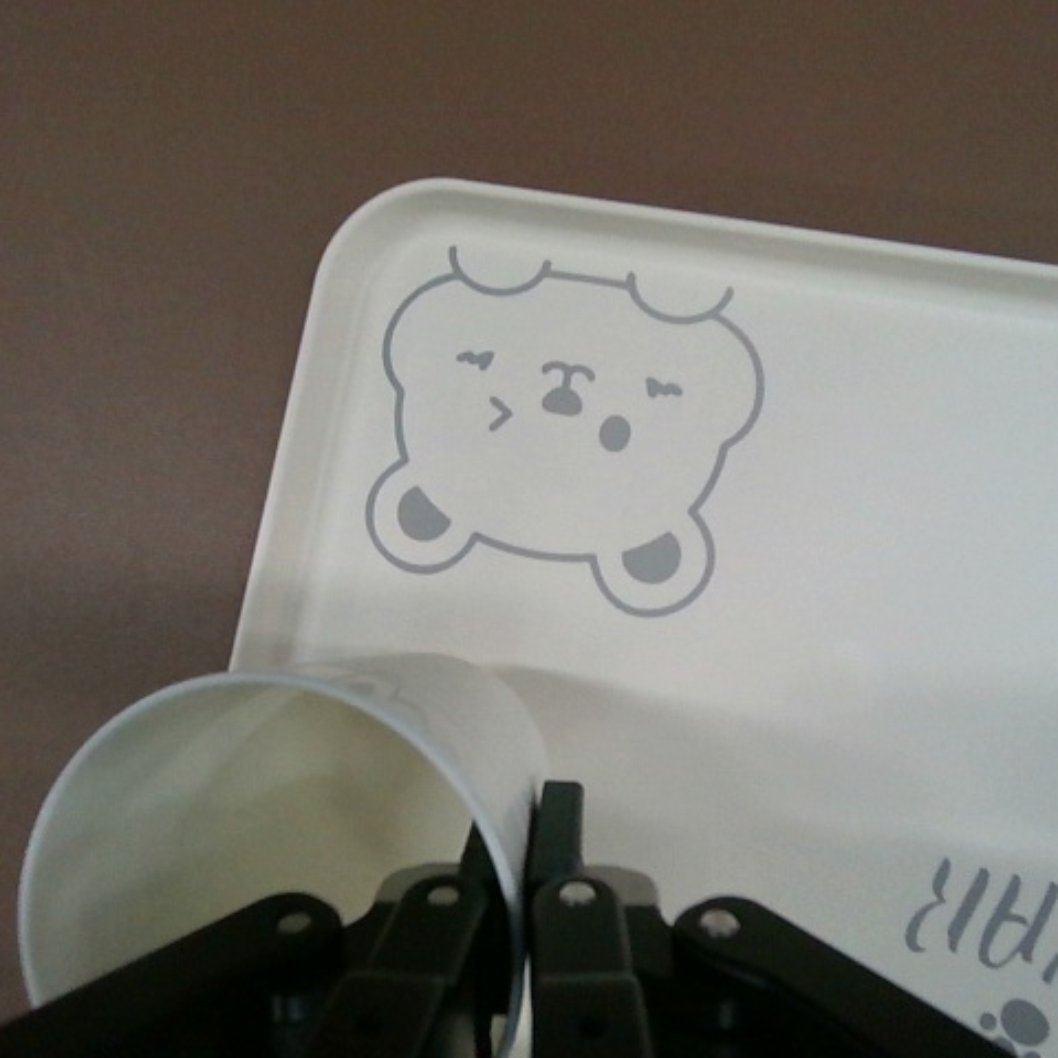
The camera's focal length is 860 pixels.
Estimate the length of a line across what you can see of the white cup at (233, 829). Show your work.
True size ≈ 7.1 cm
Opposite edges: (35, 820), (526, 843)
Size in the image = √((526 - 35)² + (843 - 820)²) = 492 px
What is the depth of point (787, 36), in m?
0.237
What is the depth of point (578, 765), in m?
0.219
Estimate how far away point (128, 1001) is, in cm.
9.5
